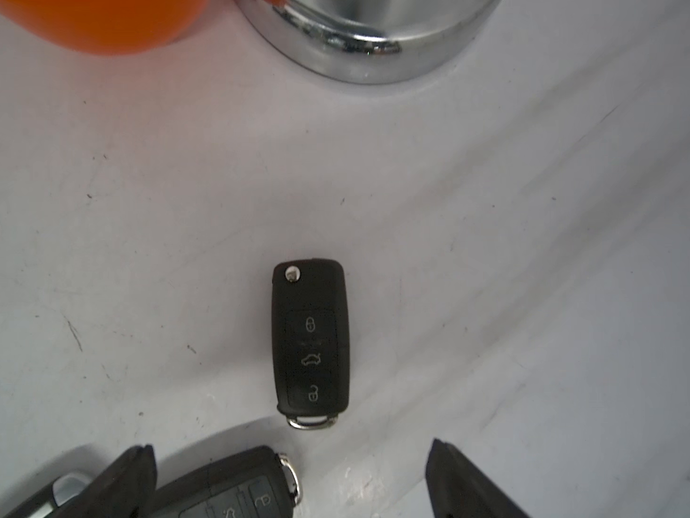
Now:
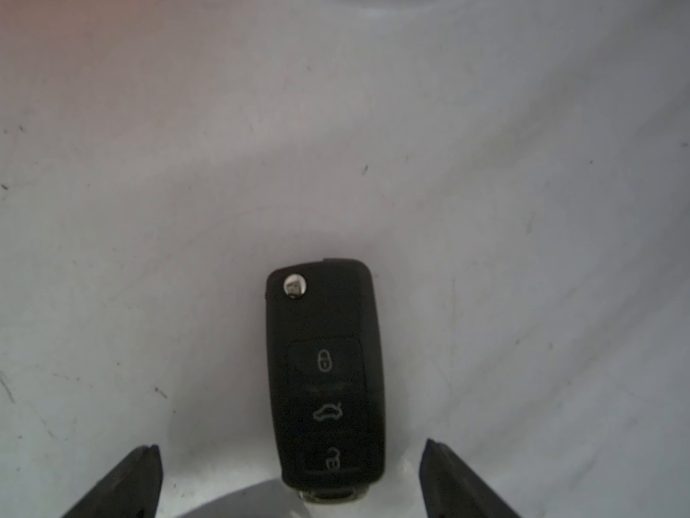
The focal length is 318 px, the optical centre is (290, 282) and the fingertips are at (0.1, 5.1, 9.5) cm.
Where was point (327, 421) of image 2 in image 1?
[310, 366]
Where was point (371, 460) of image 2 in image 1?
[339, 395]
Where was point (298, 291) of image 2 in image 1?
[295, 277]
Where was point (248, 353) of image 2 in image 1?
[256, 321]
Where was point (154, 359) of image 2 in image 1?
[188, 324]
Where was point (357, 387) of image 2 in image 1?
[331, 343]
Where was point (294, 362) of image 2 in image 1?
[289, 324]
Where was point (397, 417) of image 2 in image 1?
[359, 373]
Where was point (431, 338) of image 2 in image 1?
[385, 320]
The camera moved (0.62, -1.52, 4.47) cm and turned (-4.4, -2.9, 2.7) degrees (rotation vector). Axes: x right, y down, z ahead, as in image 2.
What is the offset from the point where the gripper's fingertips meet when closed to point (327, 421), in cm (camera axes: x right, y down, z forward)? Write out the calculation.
Match in image 1: (310, 366)
Lens distortion: small
With the camera's turn undone = (310, 366) rotated by (4.4, 2.9, -2.7) degrees = (329, 339)
Shift in y = 339 − 421 = -82 px
Pixels from centre = 339 − 282 = 57 px
Depth = (focal length × move down − pixels from centre × move ahead) / shift = (318 × (-1.52) − 57 × 4.47) / (-82) = (-483.36 − 254.79) / (-82) = -738.15 / (-82) = 9.0 cm
Right of the camera ≈ 1.1 cm
Down from the camera ≈ 3.7 cm
Offset = (right, down, depth) − fingertips = (1.1, 3.7, 9.0) − (0.1, 5.1, 9.5) = (1.0, -1.4, -0.5) cm
Between the fingers? maybe
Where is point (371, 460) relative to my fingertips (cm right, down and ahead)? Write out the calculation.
Match in image 1: (339, 395)
Lens distortion: small
With the camera's turn undone = (339, 395) rotated by (4.4, 2.9, -2.7) degrees = (359, 366)
Shift in y = 366 − 460 = -94 px
Pixels from centre = 366 − 282 = 84 px
Depth = (focal length × move down − pixels from centre × move ahead) / shift = (318 × (-1.52) − 84 × 4.47) / (-94) = (-483.36 − 375.48) / (-94) = -858.84 / (-94) = 9.1 cm
Right of the camera ≈ 2.3 cm
Down from the camera ≈ 4.7 cm
Offset = (right, down, depth) − fingertips = (2.3, 4.7, 9.1) − (0.1, 5.1, 9.5) = (2.2, -0.4, -0.4) cm
Between the fingers? maybe
